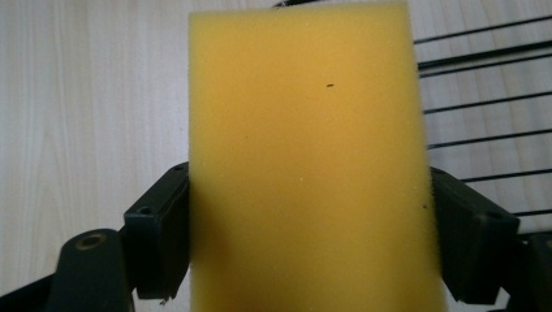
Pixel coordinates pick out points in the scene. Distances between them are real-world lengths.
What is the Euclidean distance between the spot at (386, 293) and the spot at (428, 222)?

2.2cm

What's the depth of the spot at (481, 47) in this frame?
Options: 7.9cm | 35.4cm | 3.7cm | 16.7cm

16.7cm

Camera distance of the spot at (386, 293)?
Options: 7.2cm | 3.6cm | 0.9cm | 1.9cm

7.2cm

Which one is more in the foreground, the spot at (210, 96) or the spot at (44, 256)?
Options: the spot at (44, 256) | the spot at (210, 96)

the spot at (210, 96)

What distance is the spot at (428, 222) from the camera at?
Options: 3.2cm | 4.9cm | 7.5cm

7.5cm

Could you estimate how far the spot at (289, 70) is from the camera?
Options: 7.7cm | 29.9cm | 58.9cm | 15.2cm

7.7cm

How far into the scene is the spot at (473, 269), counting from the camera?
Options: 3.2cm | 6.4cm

6.4cm

